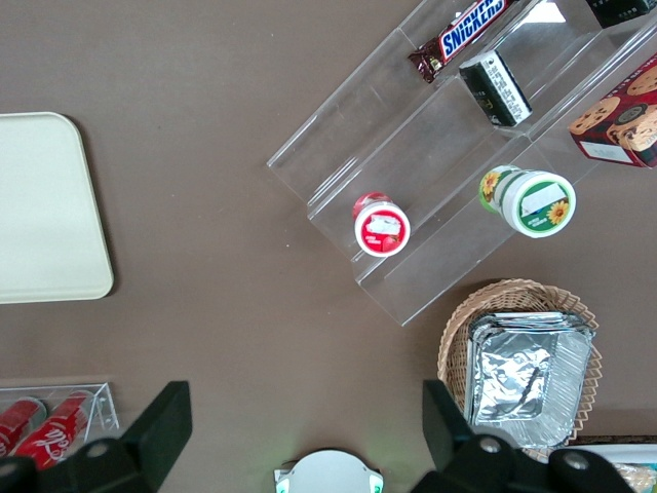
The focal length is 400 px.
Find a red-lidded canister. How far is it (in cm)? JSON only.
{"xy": [382, 224], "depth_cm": 39.4}
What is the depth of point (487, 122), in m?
0.519
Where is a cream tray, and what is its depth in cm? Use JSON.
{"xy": [42, 204], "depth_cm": 55.1}
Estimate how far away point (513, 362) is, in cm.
55.3
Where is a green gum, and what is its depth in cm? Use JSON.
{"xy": [538, 202], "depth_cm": 32.5}
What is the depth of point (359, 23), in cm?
48.9
